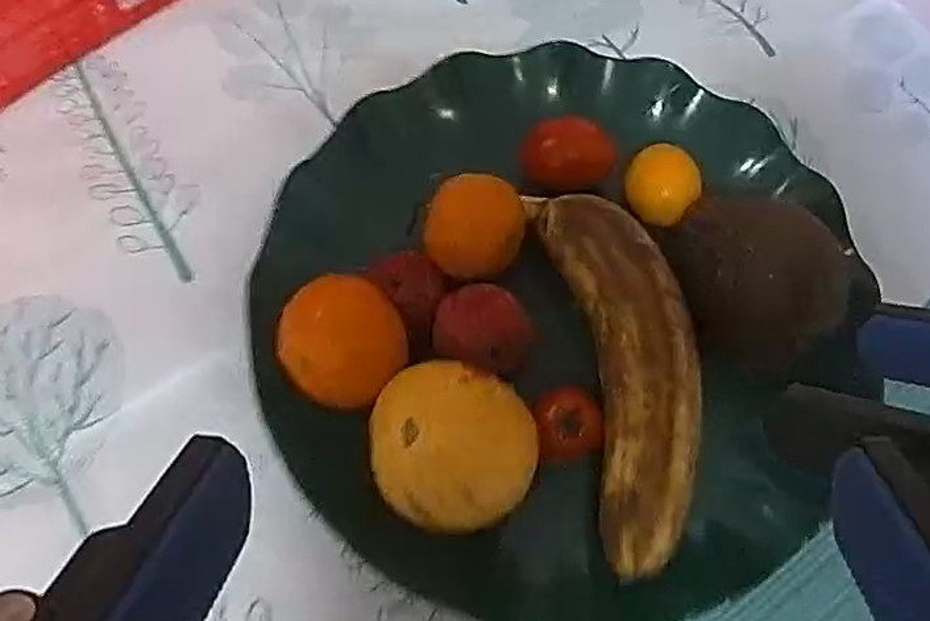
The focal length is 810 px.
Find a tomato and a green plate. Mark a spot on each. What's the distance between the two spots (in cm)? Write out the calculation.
Tomato: at (569, 154), depth ≈ 32.4 cm
Green plate: at (349, 208), depth ≈ 31.2 cm
Difference across the image ≈ 8.9 cm
Depth difference = 32.4 − 31.2 = 1.2 cm
Straight-line distance = √(difference across the image² + depth difference²) = √(8.9² + 1.2²) = 9.0 cm
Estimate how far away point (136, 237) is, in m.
0.32
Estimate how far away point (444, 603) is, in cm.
23.3
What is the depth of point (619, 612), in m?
0.24
